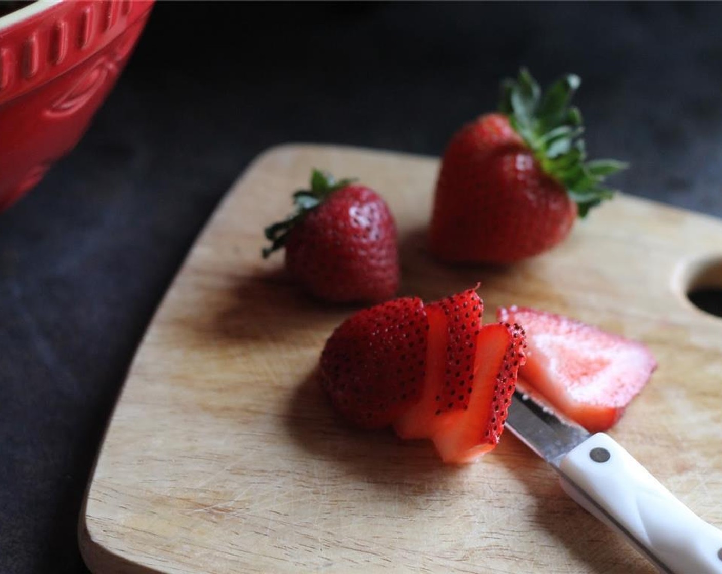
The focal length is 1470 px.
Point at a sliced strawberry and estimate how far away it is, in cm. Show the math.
Location: (580, 367)
Opposite edges: (497, 318), (633, 397)
Size in the image = sqrt((633 - 497)^2 + (397 - 318)^2) = 157 px
Real size ≈ 3.5 cm
Distance = focal length * real size / size in the image = 1470 * 3.5 / 157 = 32.8 cm
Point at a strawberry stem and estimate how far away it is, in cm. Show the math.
Location: (557, 136)
Opposite edges: (519, 72), (600, 202)
Size in the image = sqrt((600 - 519)^2 + (202 - 72)^2) = 153 px
Real size ≈ 3.7 cm
Distance = focal length * real size / size in the image = 1470 * 3.7 / 153 = 35.5 cm
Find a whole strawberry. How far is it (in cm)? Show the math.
Location: (516, 178)
Opposite edges: (451, 261), (580, 81)
Size in the image = sqrt((580 - 451)^2 + (261 - 81)^2) = 221 px
Real size ≈ 5.3 cm
Distance = focal length * real size / size in the image = 1470 * 5.3 / 221 = 35.3 cm
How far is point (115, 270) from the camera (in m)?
0.373
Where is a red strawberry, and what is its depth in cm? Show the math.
Location: (426, 372)
Opposite edges: (322, 354), (513, 388)
Size in the image = sqrt((513 - 322)^2 + (388 - 354)^2) = 194 px
Real size ≈ 4.1 cm
Distance = focal length * real size / size in the image = 1470 * 4.1 / 194 = 31.1 cm
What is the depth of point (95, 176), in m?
0.406
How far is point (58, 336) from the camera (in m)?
0.353
